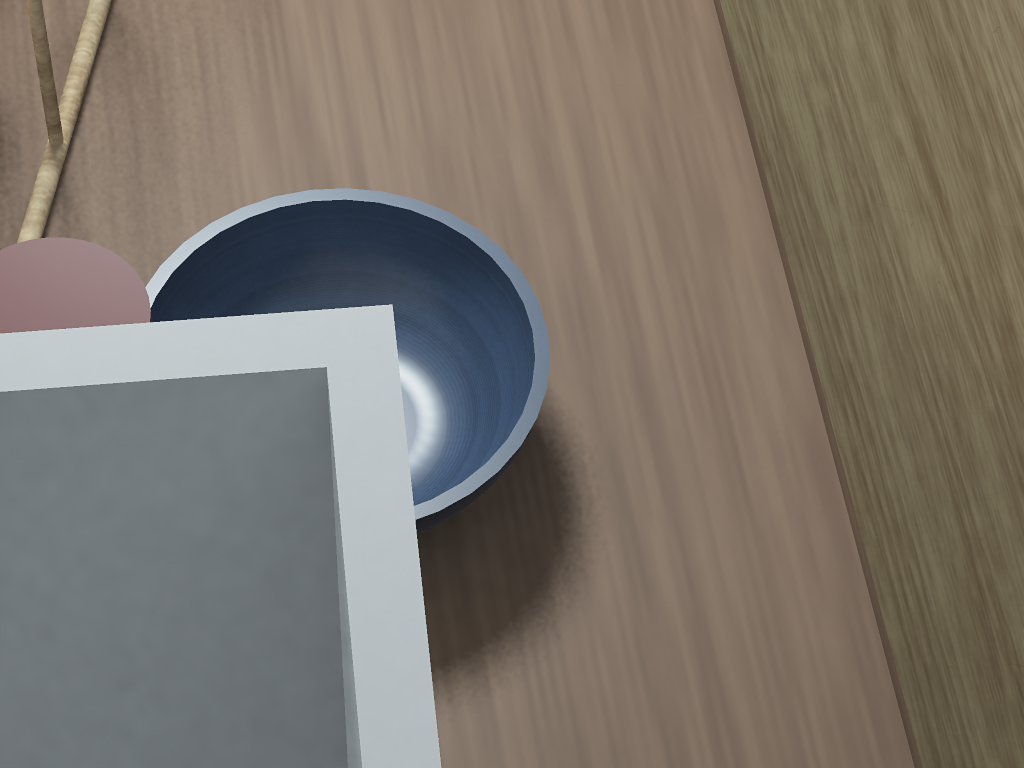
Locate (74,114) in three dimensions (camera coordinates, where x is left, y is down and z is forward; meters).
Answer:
(0.096, -0.059, 0.666)

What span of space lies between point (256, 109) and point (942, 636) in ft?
3.111

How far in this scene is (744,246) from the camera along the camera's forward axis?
0.654 meters

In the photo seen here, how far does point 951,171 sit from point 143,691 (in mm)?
1364

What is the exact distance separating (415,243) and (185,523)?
24.5 centimetres

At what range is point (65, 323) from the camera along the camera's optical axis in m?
0.449

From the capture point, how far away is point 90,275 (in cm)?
45.4

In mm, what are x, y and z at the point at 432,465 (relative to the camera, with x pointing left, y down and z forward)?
(16, 16, 614)

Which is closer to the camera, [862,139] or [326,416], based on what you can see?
[326,416]

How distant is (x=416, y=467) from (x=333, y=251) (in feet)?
0.164

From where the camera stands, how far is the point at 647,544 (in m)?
0.609

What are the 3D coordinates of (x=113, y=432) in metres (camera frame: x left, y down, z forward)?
(0.048, 0.006, 0.368)

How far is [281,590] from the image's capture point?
0.402 meters

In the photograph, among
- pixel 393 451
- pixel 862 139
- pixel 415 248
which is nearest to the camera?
pixel 393 451

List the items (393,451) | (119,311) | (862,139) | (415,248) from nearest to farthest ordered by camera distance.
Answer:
(393,451) < (119,311) < (415,248) < (862,139)

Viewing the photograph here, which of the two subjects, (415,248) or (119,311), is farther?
(415,248)

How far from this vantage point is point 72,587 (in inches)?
15.58

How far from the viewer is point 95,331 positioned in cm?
36.5

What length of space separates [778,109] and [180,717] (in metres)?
1.368

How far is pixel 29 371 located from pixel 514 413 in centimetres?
25.1

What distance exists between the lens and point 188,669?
41.6cm

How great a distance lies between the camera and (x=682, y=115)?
675mm
